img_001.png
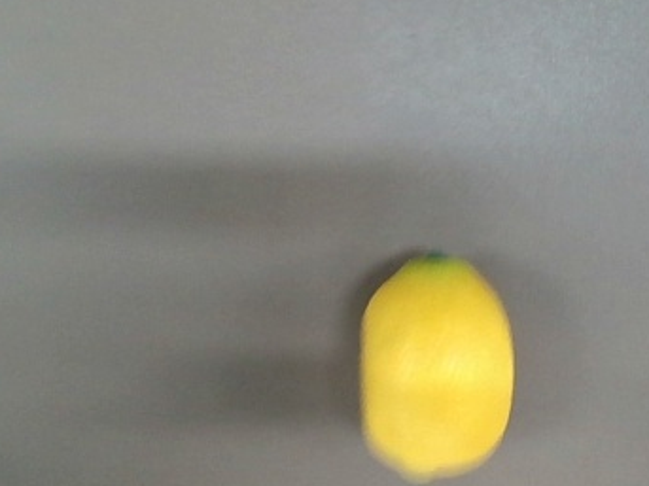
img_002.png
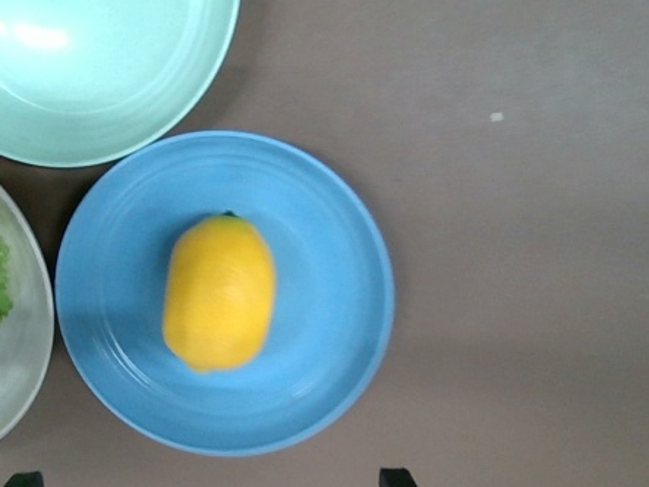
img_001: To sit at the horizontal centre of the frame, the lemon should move left.
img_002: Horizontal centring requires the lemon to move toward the right.
